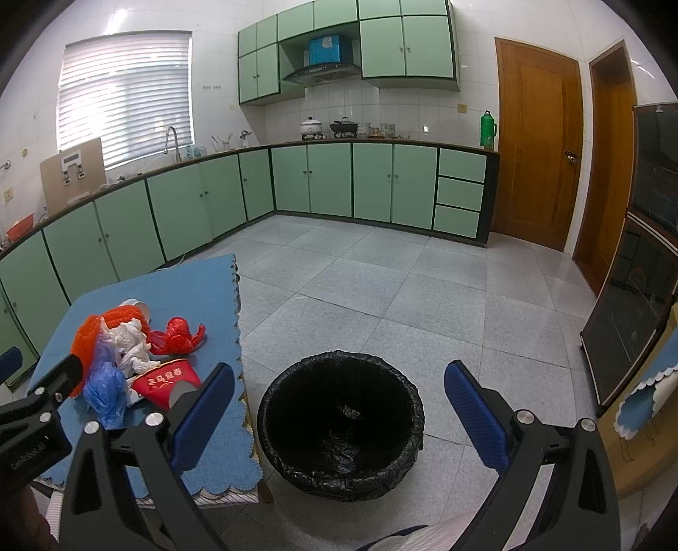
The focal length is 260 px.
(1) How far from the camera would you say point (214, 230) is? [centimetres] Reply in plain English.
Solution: From where the picture was taken, point (214, 230) is about 207.2 cm away.
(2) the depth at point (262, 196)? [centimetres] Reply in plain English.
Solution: Looking through the camera, point (262, 196) is about 248.1 cm away.
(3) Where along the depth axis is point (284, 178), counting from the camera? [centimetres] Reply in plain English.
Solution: The range from the camera to point (284, 178) is 246.4 cm.
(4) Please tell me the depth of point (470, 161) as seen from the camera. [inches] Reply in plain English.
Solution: Point (470, 161) lies at roughly 62.1 in from the camera.
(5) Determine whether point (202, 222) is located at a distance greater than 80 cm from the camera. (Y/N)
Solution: Y
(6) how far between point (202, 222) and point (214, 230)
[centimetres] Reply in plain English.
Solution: The real-world distance between point (202, 222) and point (214, 230) is approximately 15.8 cm.
